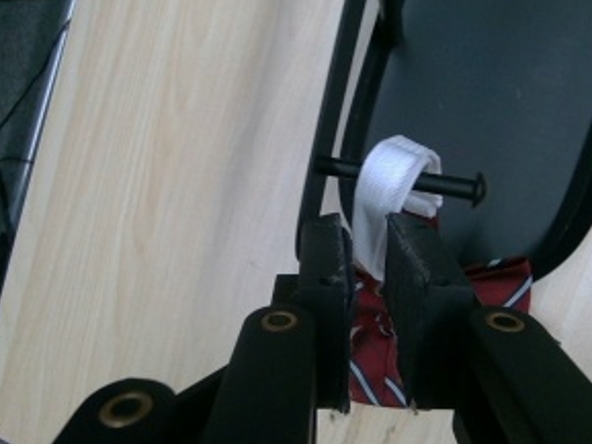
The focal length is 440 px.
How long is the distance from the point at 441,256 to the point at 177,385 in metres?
0.316

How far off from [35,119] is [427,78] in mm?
1228

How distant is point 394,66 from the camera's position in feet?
0.937

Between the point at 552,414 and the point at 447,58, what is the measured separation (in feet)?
0.881

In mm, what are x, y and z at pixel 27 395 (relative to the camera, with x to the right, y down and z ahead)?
(-228, 149, 391)

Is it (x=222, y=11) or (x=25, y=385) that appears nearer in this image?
(x=222, y=11)

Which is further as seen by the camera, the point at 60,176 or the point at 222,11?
the point at 60,176

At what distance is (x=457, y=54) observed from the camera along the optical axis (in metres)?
0.274

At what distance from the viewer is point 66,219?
369 millimetres

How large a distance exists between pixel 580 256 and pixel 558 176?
0.052 meters

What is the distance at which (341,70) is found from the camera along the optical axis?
0.363ft

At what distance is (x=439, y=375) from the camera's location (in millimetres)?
78

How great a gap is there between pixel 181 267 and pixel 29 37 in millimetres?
1178

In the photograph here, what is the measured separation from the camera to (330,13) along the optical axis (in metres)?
0.299

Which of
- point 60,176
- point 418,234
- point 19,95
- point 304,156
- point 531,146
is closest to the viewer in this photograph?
point 418,234

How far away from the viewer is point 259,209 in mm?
322

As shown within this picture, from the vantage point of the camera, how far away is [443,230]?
28.4 centimetres

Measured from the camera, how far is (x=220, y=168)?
328 mm

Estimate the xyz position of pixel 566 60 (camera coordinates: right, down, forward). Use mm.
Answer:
(164, -98, 258)

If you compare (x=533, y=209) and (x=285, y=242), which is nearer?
(x=533, y=209)

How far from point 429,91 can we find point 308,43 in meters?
0.089

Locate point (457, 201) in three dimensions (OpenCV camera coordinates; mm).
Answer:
(105, -13, 280)

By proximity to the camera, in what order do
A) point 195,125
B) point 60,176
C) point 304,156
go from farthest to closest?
point 60,176
point 195,125
point 304,156
